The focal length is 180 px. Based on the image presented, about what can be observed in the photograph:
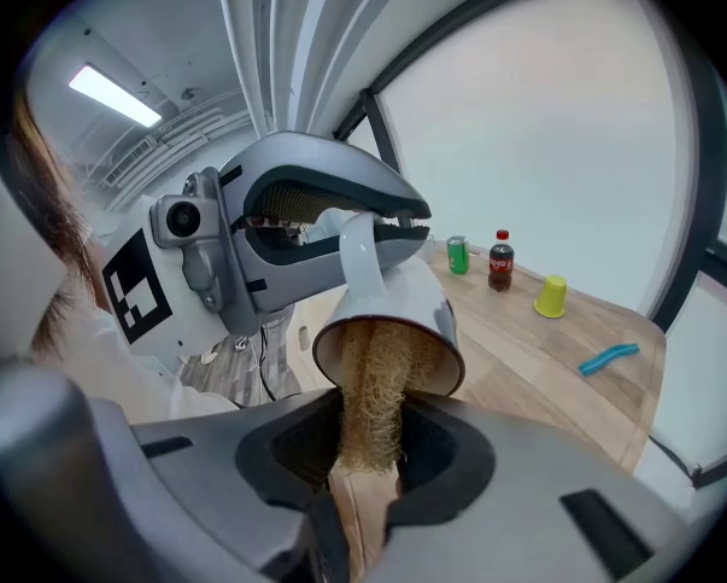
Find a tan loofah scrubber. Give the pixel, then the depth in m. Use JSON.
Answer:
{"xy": [369, 392], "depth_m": 0.073}

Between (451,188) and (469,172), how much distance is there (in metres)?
0.17

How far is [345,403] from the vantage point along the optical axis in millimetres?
74

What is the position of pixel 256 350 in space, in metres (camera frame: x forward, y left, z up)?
(1.868, 1.239, -0.673)

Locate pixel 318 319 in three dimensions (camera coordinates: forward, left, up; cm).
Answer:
(59.1, 14.8, -9.2)

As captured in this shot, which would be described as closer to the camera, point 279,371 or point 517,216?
point 517,216

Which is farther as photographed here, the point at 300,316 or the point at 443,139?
the point at 443,139

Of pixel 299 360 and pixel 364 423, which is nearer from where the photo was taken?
pixel 364 423

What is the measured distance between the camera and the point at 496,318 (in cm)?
36.4

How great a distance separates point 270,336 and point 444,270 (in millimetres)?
2092

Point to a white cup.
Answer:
(393, 312)

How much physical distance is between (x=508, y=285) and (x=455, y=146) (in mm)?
852

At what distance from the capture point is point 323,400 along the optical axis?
0.07 meters

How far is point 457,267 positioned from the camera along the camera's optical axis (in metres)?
0.53

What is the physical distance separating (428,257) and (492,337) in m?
0.39

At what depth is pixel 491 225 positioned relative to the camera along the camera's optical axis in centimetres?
83.0

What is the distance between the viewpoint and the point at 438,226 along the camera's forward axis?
4.031 feet

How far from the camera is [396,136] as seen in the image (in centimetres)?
110.3

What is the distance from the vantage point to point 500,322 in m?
0.35
